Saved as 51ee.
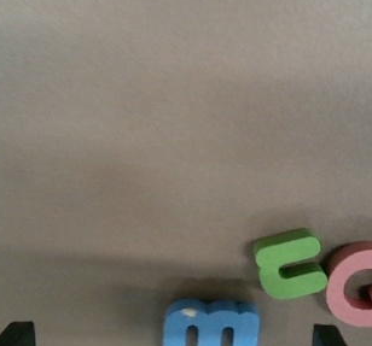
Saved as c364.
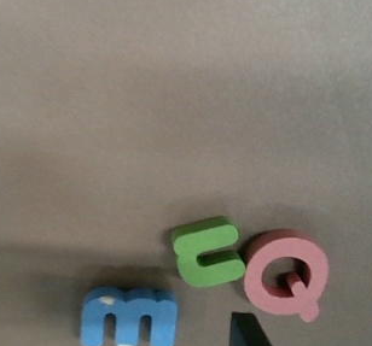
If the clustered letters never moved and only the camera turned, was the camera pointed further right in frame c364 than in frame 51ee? Yes.
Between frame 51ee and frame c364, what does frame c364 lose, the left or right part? Left.
